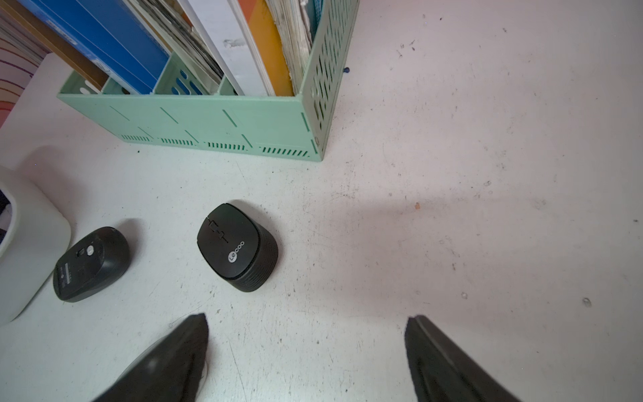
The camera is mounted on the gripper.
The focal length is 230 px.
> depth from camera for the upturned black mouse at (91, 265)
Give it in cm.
24.8 cm
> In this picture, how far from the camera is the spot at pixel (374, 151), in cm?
24.5 cm
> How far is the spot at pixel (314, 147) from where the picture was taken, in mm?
232 mm
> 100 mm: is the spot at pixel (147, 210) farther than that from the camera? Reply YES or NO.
YES
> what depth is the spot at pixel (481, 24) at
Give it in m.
0.269 m
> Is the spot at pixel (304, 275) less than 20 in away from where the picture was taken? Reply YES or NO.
YES
